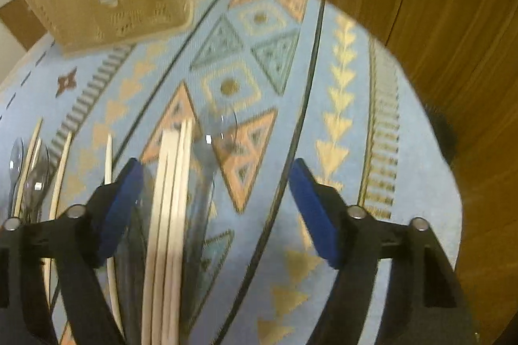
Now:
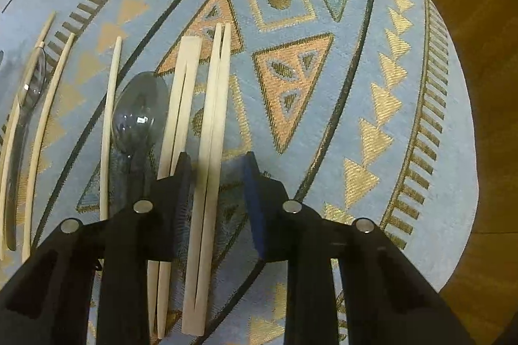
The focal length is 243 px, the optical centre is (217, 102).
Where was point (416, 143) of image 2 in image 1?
[369, 182]
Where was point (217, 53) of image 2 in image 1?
[182, 144]
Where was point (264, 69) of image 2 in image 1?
[221, 151]
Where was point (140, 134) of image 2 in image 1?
[131, 211]
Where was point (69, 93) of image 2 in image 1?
[73, 182]
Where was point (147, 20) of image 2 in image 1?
[128, 120]
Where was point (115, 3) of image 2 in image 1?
[101, 106]
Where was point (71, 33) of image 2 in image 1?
[69, 132]
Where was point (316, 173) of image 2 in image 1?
[272, 226]
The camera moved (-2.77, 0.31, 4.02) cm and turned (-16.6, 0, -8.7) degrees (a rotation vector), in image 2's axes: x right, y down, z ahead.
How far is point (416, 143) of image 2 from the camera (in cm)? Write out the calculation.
Same point in image 1: (369, 182)
Lens distortion: too large to triangulate
Depth by eye ≈ 12.2 cm
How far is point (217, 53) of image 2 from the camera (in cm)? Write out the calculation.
Same point in image 1: (182, 144)
Lens distortion: small
Without the rotation = (182, 144) rotated by (16.6, 0, 8.7) degrees = (182, 68)
Shift in x = 182 − 217 = -35 px
Pixels from centre = 182 − 217 = -35 px
Depth = (focal length × move right − pixels from centre × move ahead) ÷ shift = (243 × (-2.77) − (-35) × 4.02) ÷ (-35) = (-673.11 − (-140.7)) ÷ (-35) = -532.41 ÷ (-35) = 15.2 cm
